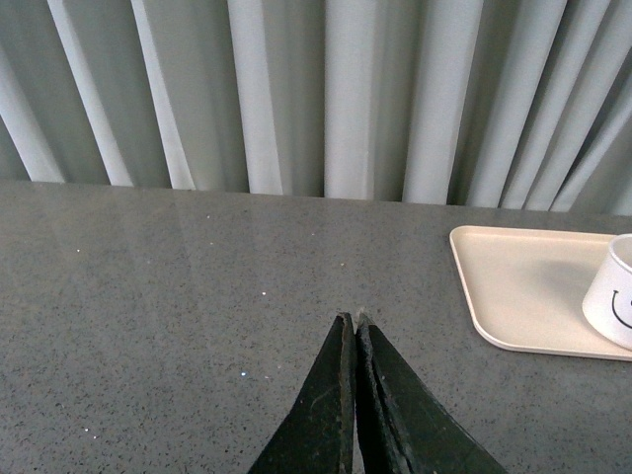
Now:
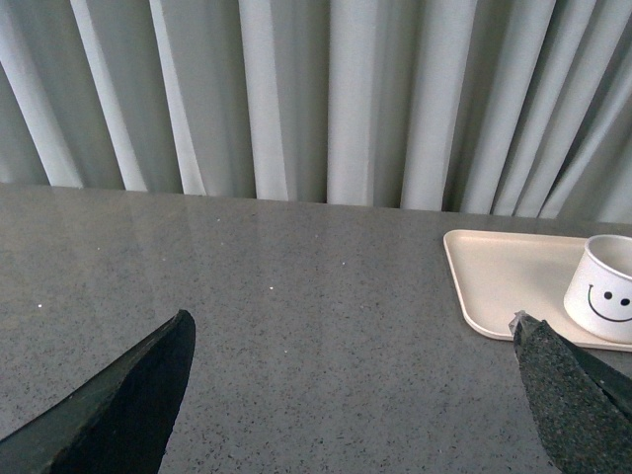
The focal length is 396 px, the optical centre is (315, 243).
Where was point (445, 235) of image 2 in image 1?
[452, 232]
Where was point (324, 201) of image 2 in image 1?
[321, 194]
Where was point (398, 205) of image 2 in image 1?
[400, 198]
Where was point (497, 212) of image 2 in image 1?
[506, 205]
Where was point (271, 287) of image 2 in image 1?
[263, 293]
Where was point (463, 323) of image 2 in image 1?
[473, 332]
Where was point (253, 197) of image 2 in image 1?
[245, 191]
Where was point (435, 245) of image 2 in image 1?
[441, 243]
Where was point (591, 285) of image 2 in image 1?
[615, 291]
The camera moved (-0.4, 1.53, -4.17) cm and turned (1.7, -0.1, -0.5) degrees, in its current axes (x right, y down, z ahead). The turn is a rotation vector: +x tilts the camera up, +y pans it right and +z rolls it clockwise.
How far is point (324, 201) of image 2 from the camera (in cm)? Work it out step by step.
In image 1: (321, 194)
Lens distortion: small
Without the rotation = (321, 194) rotated by (-1.7, 0.1, 0.5) degrees = (322, 206)
Disparity in y = 206 − 201 = 5 px, too small to triangulate
Depth ≈ 75.1 cm
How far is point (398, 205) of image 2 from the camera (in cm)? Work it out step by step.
In image 1: (400, 198)
Lens distortion: small
Without the rotation = (400, 198) rotated by (-1.7, 0.1, 0.5) degrees = (401, 211)
Disparity in y = 211 − 205 = 6 px, too small to triangulate
Depth ≈ 74.3 cm
